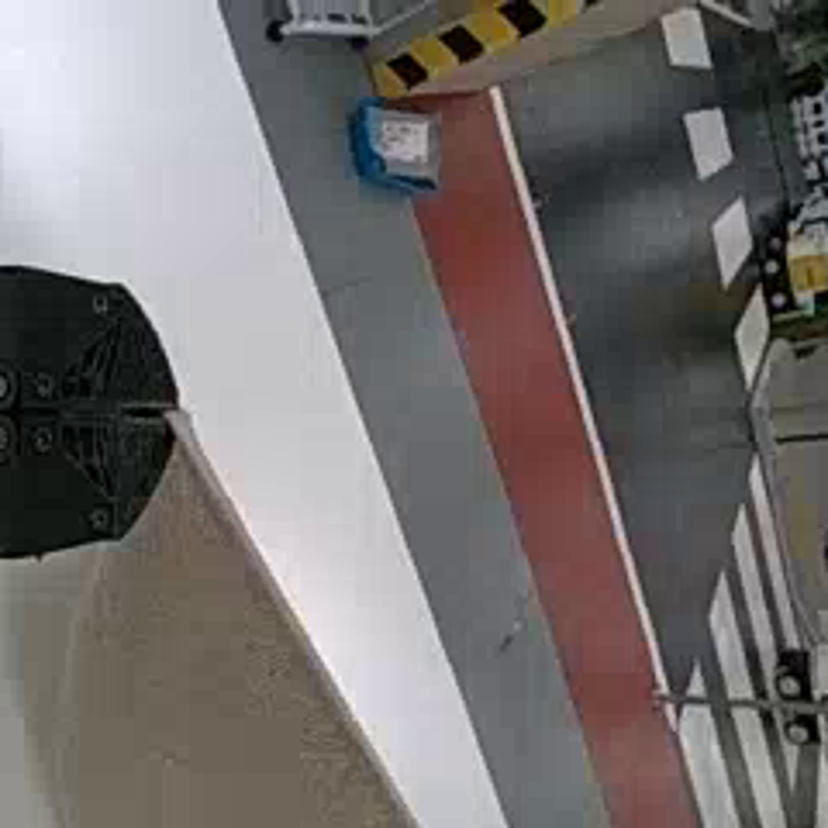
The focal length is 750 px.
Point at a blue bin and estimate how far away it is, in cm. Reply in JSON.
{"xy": [367, 143], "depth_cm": 206.4}
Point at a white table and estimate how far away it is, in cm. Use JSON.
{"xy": [212, 260], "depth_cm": 55.2}
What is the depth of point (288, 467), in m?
0.590
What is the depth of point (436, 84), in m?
2.428
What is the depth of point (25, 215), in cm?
43.6
